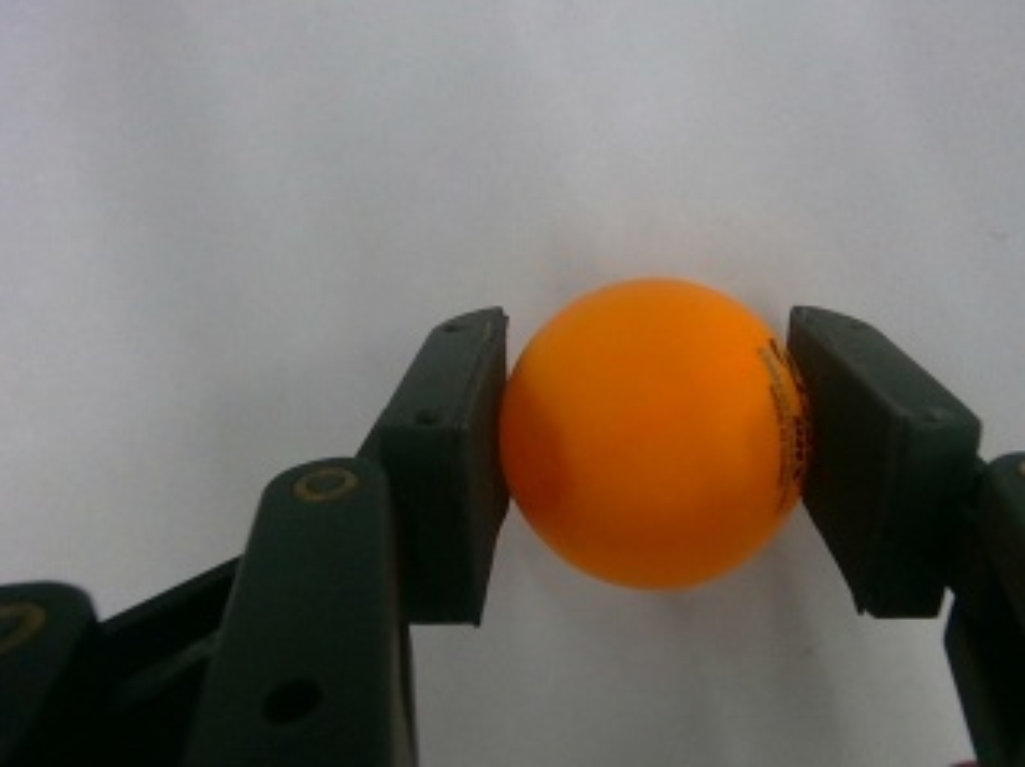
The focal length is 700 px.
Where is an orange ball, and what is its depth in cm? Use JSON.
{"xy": [652, 414], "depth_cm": 8.4}
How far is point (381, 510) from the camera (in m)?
0.068
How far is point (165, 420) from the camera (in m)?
0.120
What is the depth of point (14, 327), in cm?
12.2
